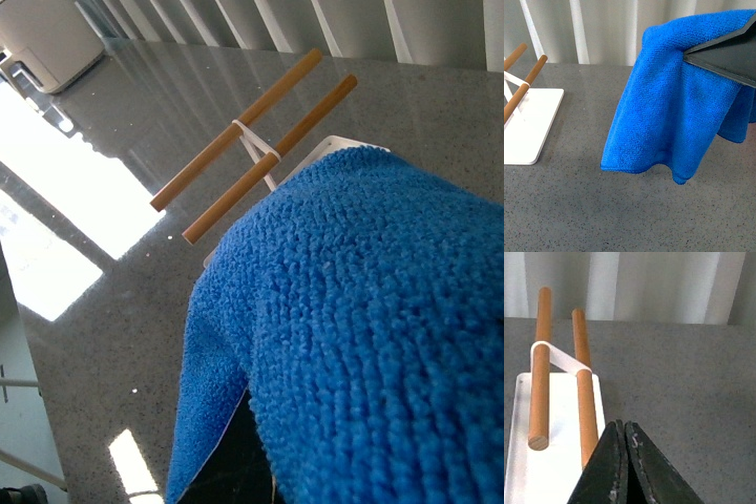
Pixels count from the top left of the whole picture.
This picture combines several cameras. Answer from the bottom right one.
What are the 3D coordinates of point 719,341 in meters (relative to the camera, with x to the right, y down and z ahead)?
(0.144, -0.060, 0.727)

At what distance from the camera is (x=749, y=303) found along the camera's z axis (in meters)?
0.793

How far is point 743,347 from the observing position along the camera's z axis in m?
0.721

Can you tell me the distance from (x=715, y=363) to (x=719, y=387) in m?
0.062

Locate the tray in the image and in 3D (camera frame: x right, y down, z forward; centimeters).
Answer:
(543,484), at (-8.6, 10.5, 43.1)

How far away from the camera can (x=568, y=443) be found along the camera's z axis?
0.482 m

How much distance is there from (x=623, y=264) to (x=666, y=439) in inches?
11.86

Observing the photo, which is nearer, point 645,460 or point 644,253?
point 645,460

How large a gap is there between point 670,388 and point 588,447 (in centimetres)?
28.6

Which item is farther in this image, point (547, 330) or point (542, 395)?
point (547, 330)

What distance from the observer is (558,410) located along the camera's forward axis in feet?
1.723

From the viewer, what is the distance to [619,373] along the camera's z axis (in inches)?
24.21

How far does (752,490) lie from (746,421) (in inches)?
4.51

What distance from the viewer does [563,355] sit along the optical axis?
1.307 ft

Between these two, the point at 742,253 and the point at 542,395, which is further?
the point at 742,253

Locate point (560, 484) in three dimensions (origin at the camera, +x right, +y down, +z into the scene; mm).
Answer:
(-70, 105, 434)

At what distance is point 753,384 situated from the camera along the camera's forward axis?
0.635 metres

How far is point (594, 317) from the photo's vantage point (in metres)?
0.743
